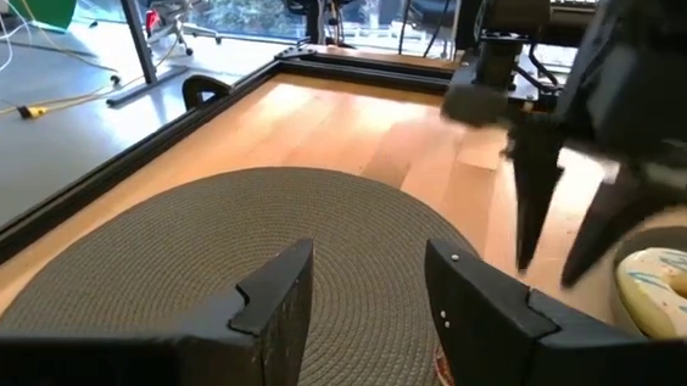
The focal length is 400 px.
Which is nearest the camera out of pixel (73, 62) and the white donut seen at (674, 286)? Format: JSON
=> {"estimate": "white donut seen at (674, 286)"}
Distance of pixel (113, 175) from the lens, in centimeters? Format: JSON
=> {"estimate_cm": 45}
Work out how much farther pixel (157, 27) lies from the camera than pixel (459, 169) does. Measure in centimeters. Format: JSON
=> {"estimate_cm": 347}
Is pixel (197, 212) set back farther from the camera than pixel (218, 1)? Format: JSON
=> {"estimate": false}
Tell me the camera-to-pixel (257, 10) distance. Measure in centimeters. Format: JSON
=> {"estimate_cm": 361}
